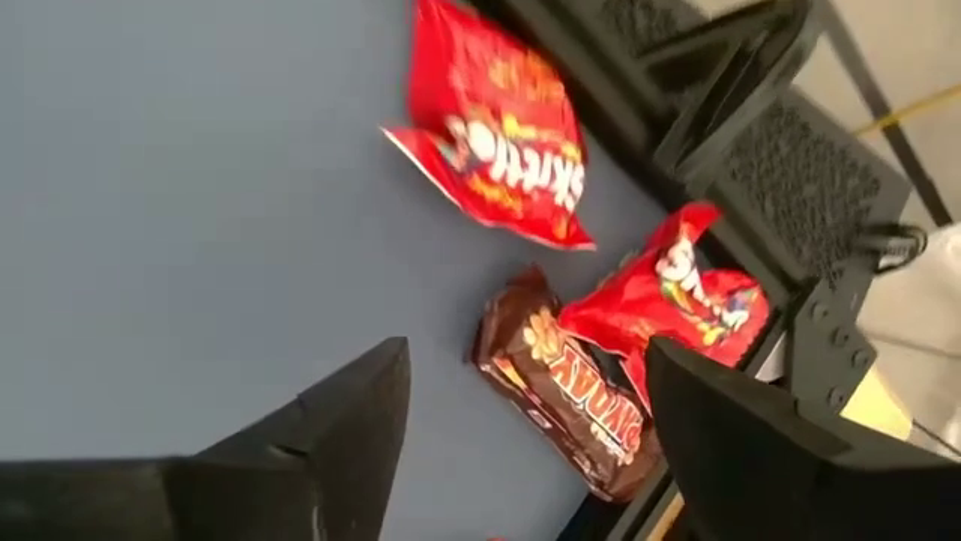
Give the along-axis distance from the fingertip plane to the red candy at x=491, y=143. about 4.5 centimeters
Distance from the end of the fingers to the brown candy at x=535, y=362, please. about 4.6 centimeters
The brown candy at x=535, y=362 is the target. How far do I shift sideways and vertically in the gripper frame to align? right 0.6 centimeters, then down 2.5 centimeters
